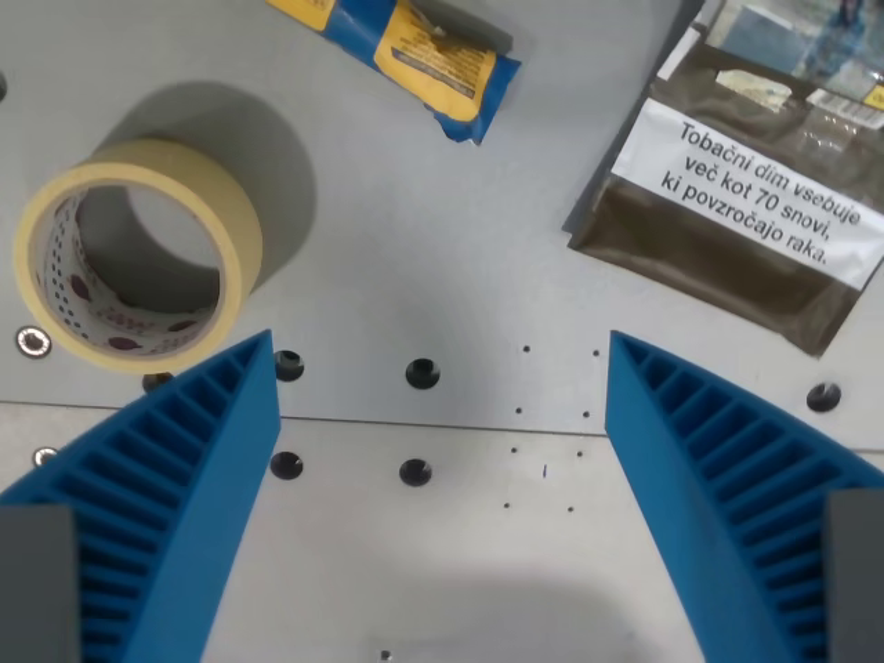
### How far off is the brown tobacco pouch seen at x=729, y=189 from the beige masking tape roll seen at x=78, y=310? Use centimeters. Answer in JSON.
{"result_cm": 30.3}

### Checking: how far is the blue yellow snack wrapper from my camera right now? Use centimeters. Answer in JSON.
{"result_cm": 34.6}

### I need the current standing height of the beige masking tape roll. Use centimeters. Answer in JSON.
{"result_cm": 5.4}

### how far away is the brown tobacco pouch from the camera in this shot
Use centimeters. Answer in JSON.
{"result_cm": 38.8}

